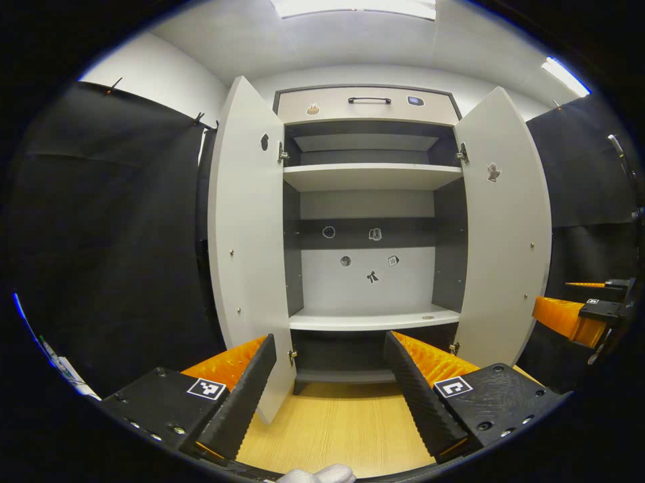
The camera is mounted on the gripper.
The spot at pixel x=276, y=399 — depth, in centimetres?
39.5 cm
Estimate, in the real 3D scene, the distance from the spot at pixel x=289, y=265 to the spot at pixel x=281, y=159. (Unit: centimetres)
34.4 cm
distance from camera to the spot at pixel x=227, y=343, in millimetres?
279 mm
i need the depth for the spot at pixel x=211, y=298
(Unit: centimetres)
100.9 cm
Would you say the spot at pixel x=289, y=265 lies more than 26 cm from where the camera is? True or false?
True
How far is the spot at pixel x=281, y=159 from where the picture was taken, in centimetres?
49.8 cm
